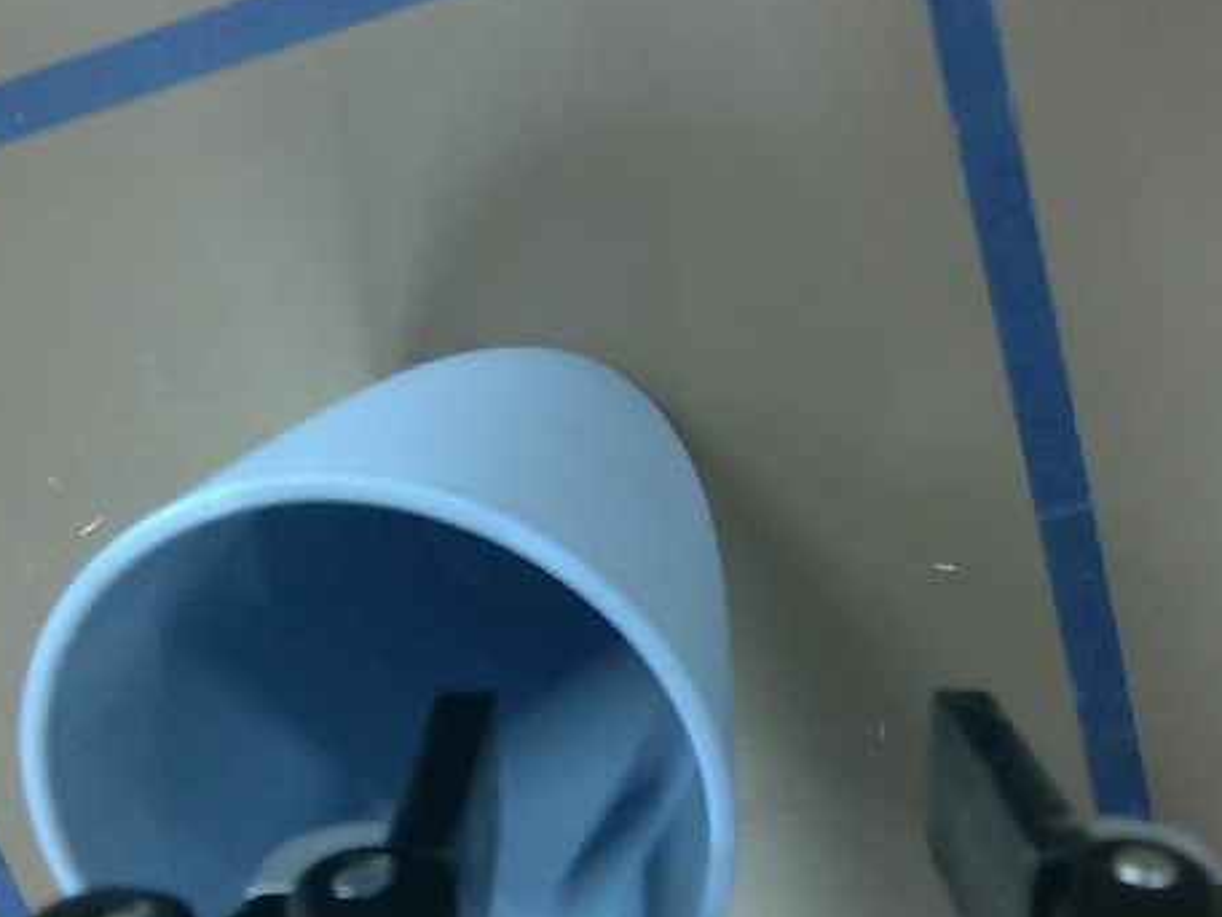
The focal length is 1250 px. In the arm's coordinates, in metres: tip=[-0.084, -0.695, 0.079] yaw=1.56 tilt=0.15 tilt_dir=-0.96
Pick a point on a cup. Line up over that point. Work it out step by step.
Cup: pixel (489, 524)
Going straight down, the gripper lands at: (717, 755)
Gap right in the image ≈ -0.020 m
Gap up in the image ≈ 0.041 m
Image right, in the arm's axes = (cos(yaw), sin(yaw)) = (cos(1.56), sin(1.56)) = (0.011, 1.000)
Image up, in the arm's axes = (-sin(yaw), cos(yaw)) = (-1.000, 0.011)
Move = gap right * image right + gap up * image up = -0.020 * (0.011, 1.000) + 0.041 * (-1.000, 0.011) = (-0.041, -0.020) m
Target = tip + move = (-0.084, -0.695) + (-0.041, -0.020) = (-0.125, -0.715) m
Length of the move = sqrt((-0.041)^2 + (-0.020)^2) = 0.046 m
Lined up already (within 0.02 m)? 0.046 >= 0.02, so no
